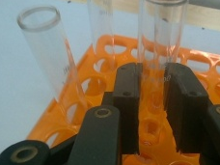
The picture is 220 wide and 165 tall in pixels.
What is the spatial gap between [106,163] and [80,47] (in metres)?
0.212

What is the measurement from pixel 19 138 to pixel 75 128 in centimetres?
7.7

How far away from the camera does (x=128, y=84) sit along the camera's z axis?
8.4 centimetres

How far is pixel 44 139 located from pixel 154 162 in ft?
0.203

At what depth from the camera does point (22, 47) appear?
0.257 meters

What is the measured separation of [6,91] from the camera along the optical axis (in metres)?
0.214

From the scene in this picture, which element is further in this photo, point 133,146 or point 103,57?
point 103,57

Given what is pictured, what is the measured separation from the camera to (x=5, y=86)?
21.8 centimetres

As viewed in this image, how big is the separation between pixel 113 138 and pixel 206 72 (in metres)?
0.115

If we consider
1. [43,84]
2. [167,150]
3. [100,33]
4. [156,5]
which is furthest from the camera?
[43,84]

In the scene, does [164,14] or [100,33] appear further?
[100,33]

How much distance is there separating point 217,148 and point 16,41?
262 millimetres

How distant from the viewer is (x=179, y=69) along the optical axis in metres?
0.090

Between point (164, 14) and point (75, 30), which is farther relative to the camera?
point (75, 30)

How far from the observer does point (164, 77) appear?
0.082 m

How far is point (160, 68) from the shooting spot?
0.259 ft

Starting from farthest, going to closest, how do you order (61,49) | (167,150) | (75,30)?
(75,30), (167,150), (61,49)

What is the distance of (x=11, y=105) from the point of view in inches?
7.92

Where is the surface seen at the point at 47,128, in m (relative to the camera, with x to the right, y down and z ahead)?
(-0.035, 0.027, 0.126)

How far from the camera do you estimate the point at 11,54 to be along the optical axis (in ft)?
0.821

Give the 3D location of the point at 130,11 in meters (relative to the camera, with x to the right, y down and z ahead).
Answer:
(0.035, -0.118, 0.345)

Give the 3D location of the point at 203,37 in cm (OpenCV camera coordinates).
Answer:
(12.1, -5.8, 25.6)
